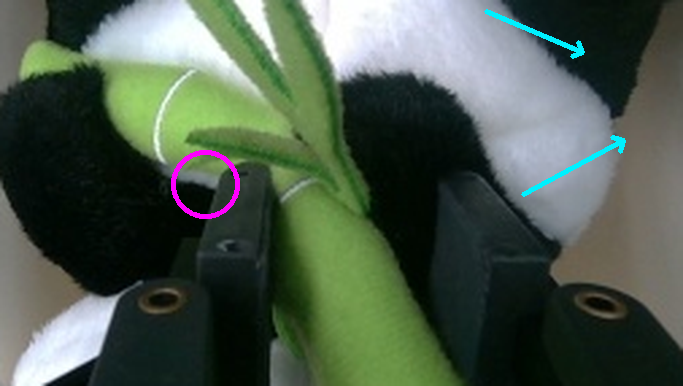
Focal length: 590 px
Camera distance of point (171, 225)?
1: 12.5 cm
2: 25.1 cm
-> 1
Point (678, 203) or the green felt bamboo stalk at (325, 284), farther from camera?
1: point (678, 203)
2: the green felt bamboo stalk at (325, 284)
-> 1
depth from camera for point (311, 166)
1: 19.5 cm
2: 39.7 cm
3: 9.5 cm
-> 3
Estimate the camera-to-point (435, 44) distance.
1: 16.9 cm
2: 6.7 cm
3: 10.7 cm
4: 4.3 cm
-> 3
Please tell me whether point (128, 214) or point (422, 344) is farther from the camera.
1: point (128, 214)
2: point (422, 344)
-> 1
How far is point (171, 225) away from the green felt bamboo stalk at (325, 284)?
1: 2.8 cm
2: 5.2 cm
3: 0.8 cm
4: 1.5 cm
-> 2
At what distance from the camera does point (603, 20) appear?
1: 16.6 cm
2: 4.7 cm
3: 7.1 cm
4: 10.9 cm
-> 4
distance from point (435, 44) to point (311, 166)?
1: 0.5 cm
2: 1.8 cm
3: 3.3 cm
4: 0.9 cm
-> 3
